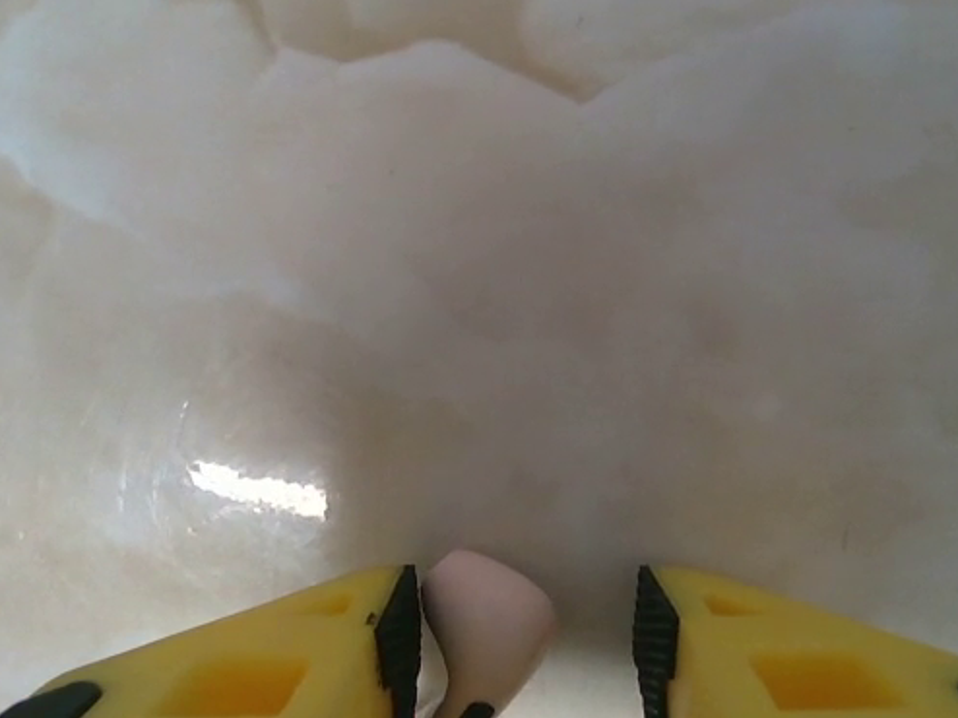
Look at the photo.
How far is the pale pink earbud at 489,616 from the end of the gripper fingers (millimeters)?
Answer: 6 mm
